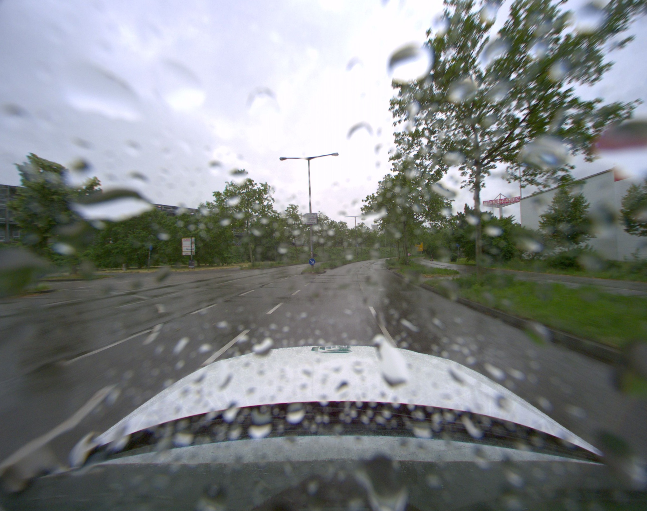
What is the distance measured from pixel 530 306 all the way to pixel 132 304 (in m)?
11.5

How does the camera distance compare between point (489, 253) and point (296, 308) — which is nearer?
point (296, 308)

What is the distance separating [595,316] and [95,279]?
25.7 meters

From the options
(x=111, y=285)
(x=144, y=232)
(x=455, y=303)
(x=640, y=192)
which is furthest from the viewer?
(x=144, y=232)

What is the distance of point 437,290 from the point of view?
32.9 ft

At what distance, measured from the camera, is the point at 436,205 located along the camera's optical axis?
22.8 meters

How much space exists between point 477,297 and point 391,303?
2.58m

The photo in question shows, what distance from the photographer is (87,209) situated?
1804cm

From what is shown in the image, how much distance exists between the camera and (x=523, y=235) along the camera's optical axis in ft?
68.6

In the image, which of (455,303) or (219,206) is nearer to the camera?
(455,303)

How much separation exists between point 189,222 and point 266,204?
45.7 feet

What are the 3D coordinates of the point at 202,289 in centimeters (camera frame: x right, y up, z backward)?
(-583, -161, -1125)

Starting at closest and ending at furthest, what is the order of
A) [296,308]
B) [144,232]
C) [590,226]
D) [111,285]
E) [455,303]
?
[296,308] < [455,303] < [111,285] < [590,226] < [144,232]

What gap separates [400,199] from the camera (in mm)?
22097

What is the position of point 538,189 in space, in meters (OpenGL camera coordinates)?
(9.31, 2.84, -10.71)

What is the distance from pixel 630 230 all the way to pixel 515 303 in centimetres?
2156

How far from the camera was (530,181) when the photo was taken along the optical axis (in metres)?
10.9

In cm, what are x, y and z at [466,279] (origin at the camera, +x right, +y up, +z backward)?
(538, -98, -939)

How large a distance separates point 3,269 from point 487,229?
5381 cm

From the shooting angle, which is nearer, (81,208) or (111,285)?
(111,285)

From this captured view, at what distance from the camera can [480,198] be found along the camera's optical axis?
415 inches

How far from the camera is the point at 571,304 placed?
5.40m

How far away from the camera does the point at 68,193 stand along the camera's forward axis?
1714 cm
